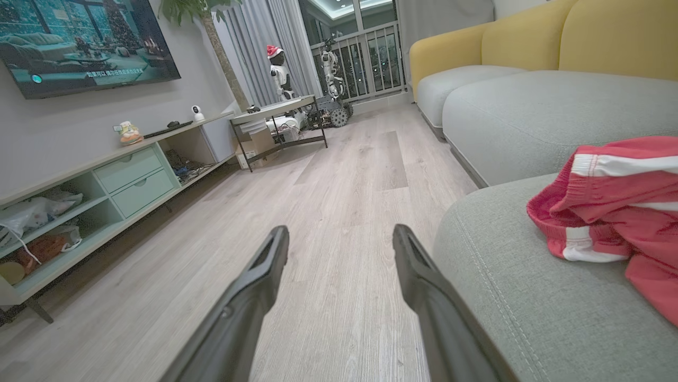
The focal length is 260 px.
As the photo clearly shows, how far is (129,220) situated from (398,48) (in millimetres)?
3651

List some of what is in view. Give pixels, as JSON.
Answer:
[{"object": "metal table", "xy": [287, 107]}]

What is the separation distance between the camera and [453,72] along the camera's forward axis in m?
2.090

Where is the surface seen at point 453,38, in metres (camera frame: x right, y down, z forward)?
(1.108, -1.471, 2.509)

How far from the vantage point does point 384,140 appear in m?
2.182

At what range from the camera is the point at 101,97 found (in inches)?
68.25

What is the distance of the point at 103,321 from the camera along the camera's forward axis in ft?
3.224

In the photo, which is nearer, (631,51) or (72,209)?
(631,51)

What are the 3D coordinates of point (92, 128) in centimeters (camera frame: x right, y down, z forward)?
(-156.6, -41.3, 165.7)

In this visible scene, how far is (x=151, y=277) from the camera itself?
1.176 metres

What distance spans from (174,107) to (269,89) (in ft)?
4.908

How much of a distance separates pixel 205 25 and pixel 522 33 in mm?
2658

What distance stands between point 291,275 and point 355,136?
1.886 meters

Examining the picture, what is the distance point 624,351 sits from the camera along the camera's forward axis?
0.180 m

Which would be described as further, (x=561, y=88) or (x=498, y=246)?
(x=561, y=88)

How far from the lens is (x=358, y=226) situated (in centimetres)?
109.9

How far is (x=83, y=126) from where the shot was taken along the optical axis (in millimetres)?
1612

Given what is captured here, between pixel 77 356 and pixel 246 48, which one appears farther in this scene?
pixel 246 48
